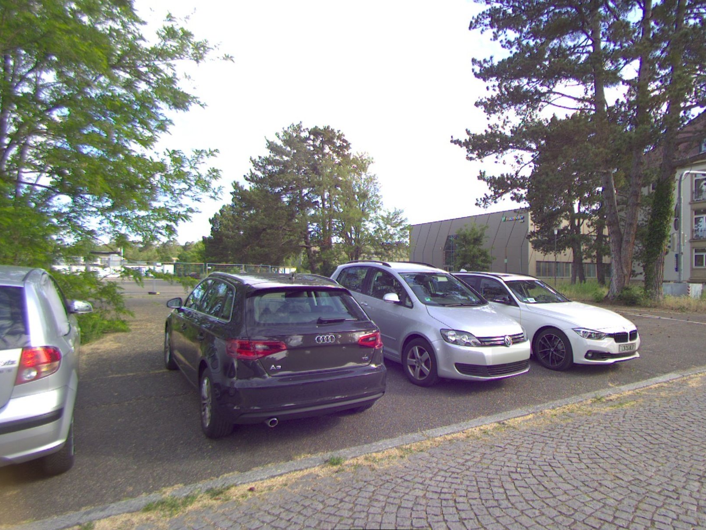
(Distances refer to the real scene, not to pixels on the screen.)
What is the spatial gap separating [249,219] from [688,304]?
41529 mm

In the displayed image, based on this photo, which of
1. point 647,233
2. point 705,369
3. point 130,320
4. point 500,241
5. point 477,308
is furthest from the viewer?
point 500,241

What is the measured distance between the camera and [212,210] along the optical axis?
7453cm

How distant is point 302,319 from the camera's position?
3866mm

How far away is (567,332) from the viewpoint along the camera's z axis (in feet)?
21.3

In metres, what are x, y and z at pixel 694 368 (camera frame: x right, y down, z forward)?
(5.68, 1.65, 6.85)

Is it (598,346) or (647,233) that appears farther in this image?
(647,233)

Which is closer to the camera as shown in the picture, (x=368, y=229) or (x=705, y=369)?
(x=705, y=369)

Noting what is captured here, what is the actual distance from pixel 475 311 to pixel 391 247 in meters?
43.4

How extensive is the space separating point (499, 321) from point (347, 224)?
3884 cm

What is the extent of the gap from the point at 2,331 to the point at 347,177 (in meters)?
41.8

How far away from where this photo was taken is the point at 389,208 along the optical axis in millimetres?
45473

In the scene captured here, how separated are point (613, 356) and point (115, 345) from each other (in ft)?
26.8

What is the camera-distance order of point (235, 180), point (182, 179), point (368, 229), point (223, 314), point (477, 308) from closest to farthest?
point (223, 314)
point (477, 308)
point (182, 179)
point (368, 229)
point (235, 180)

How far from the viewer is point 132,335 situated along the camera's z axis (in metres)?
8.37

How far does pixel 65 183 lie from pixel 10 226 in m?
2.71

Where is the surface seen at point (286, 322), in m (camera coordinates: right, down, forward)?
(-0.57, 0.48, 3.79)

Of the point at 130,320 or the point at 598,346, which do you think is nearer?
the point at 598,346

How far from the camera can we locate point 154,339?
8028 millimetres

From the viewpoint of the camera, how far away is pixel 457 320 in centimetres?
556

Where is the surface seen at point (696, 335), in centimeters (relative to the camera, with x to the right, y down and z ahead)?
(806, 159, 966)

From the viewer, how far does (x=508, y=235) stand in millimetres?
59240

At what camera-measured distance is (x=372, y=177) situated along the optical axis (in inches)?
1726
